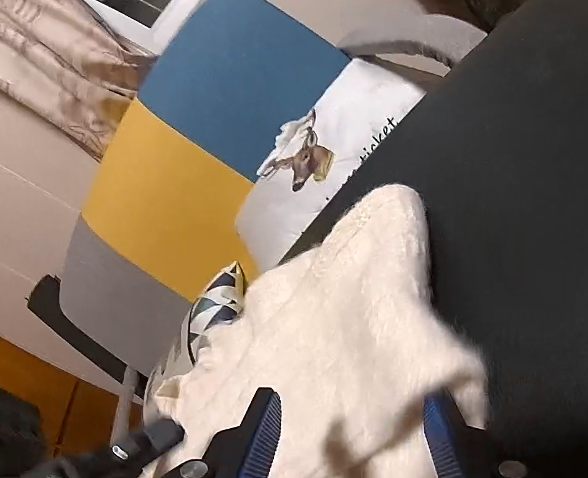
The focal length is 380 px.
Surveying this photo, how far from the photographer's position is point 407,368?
120mm

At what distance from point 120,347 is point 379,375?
1172 millimetres

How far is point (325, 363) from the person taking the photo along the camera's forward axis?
17.1cm

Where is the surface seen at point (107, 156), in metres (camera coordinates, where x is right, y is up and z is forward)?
(-0.519, 0.244, 0.945)

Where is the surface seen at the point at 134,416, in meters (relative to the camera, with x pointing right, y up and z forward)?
(-0.515, -0.521, 1.007)

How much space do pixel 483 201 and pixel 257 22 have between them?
80.9cm

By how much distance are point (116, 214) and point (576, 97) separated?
1016mm

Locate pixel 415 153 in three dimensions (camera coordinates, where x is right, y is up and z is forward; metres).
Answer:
(0.082, 0.061, 0.247)

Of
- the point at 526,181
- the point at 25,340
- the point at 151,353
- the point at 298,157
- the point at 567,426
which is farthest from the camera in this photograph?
the point at 25,340

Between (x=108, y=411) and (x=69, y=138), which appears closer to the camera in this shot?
(x=69, y=138)

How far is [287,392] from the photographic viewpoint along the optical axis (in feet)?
0.615

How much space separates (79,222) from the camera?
1.001 meters

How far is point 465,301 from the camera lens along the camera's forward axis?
5.63 inches

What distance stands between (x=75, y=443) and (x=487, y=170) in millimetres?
1648

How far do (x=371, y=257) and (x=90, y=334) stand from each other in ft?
3.999

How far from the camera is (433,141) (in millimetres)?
236

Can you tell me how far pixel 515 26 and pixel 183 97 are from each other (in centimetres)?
77.4

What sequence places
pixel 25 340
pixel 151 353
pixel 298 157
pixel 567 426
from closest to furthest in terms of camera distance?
pixel 567 426
pixel 298 157
pixel 151 353
pixel 25 340

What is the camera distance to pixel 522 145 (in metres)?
0.159

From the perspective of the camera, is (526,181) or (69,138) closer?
(526,181)

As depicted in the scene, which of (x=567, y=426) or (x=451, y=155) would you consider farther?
(x=451, y=155)

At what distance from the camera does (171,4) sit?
3.269 ft

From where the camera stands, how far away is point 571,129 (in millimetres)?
134
